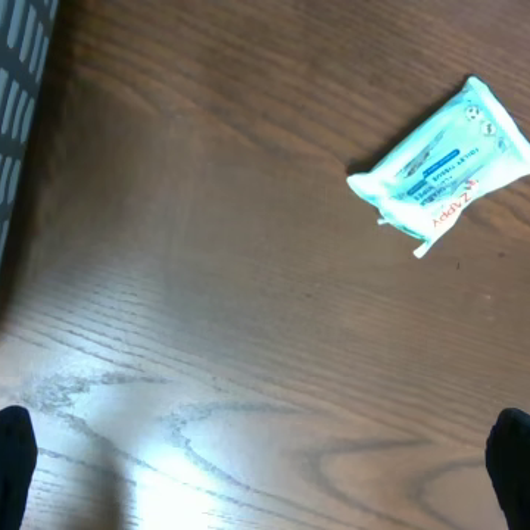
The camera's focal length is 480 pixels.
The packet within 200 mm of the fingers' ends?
No.
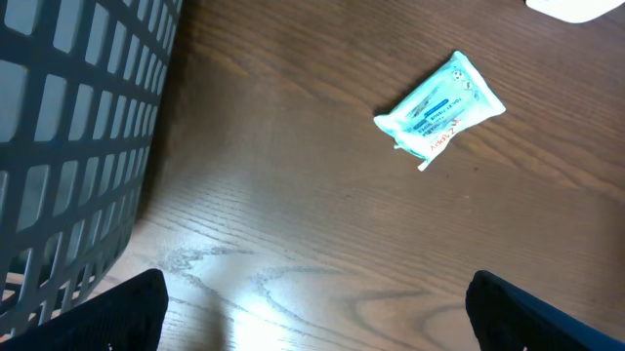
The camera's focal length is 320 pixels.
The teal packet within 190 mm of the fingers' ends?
No.
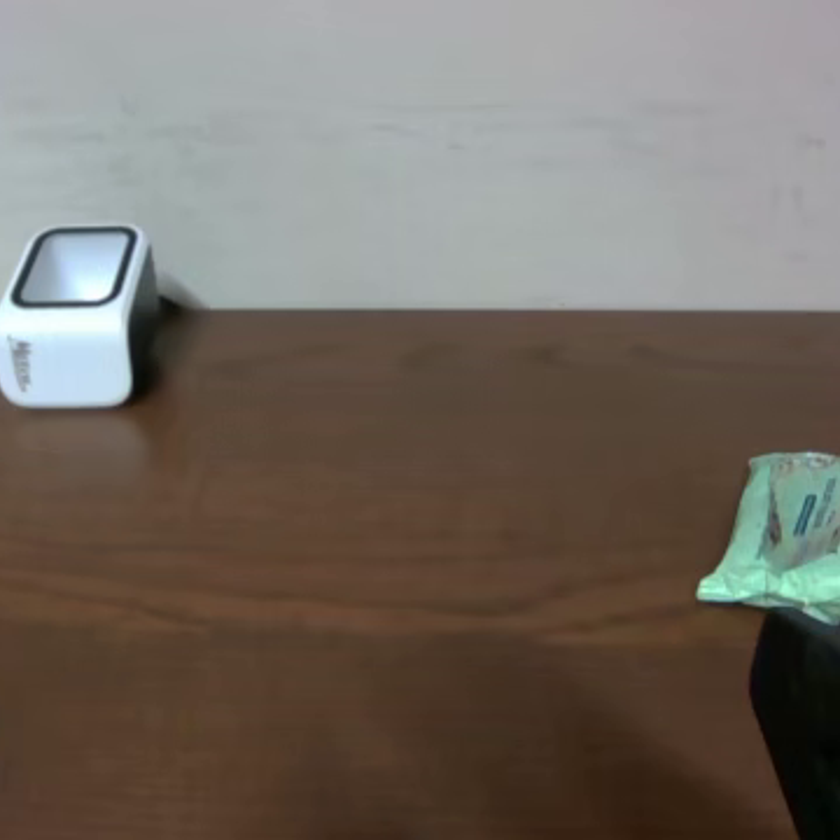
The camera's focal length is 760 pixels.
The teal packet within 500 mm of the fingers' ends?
Yes.
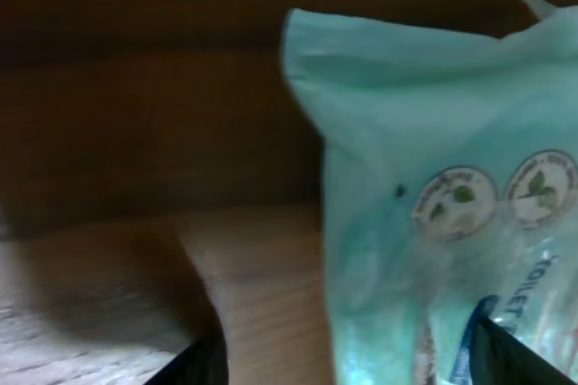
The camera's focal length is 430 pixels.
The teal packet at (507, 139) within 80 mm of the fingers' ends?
Yes.
